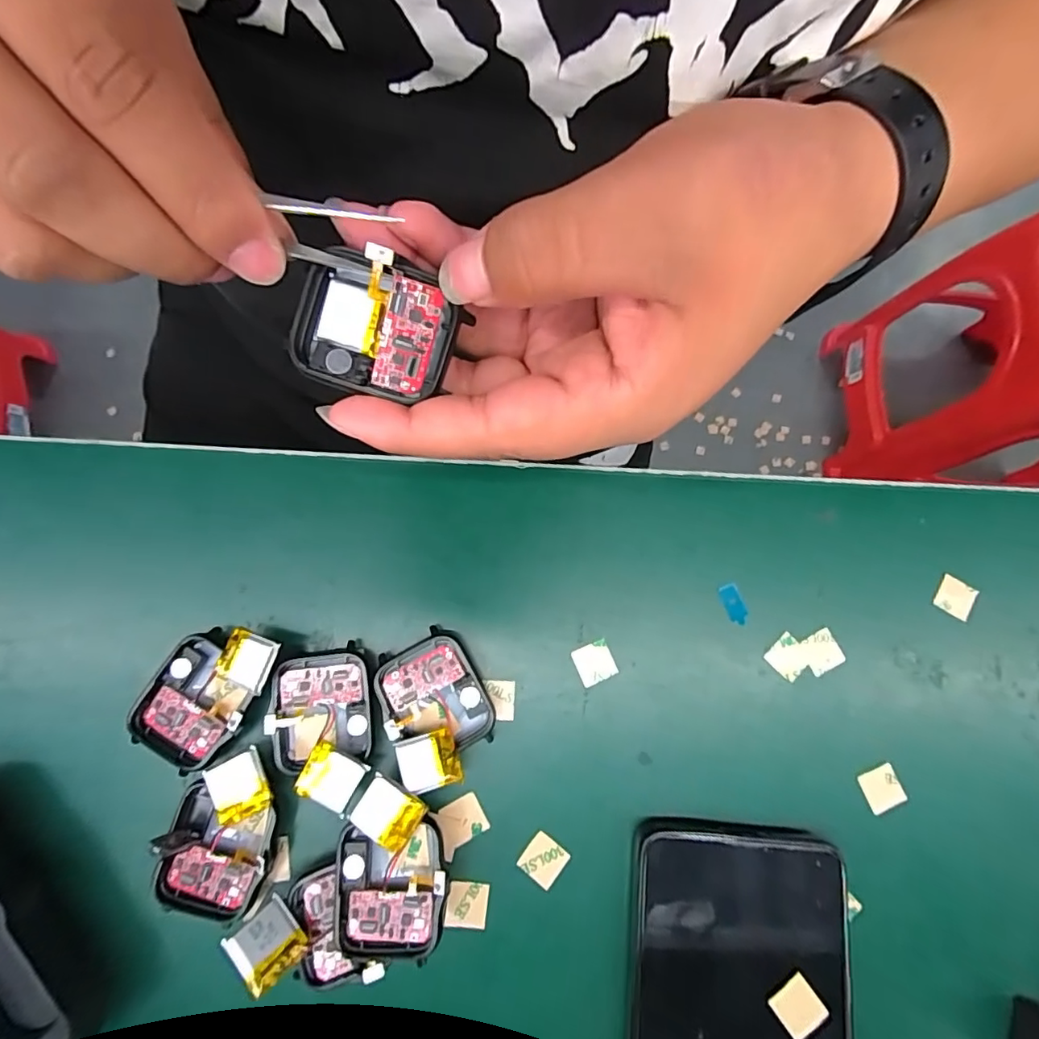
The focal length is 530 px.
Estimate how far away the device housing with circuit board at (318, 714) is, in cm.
20.5
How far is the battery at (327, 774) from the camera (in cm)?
19.6
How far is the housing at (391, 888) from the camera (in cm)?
18.5
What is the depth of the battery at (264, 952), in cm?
17.5
